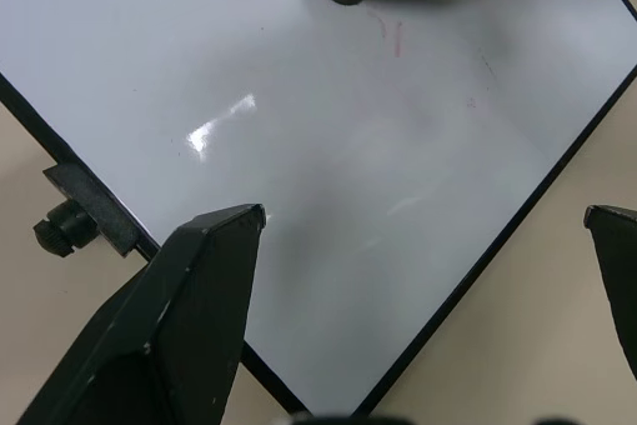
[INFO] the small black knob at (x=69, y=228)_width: 0.015 meters
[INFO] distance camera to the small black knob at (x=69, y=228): 0.130 meters
